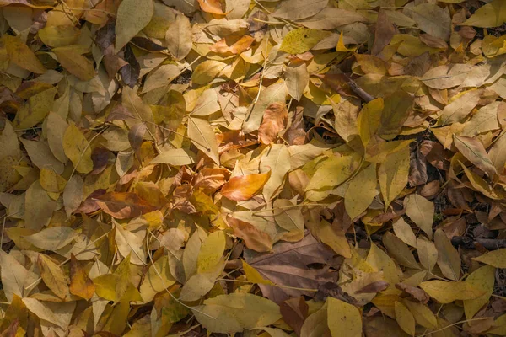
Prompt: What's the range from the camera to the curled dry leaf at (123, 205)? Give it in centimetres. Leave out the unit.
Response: 76.6

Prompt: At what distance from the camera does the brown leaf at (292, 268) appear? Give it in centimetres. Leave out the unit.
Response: 75.1

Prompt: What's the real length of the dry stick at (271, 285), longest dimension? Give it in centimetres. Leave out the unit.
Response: 10.0

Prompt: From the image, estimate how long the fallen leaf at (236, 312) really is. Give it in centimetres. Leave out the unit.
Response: 8.1

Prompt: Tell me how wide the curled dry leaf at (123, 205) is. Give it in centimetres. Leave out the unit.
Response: 2.7

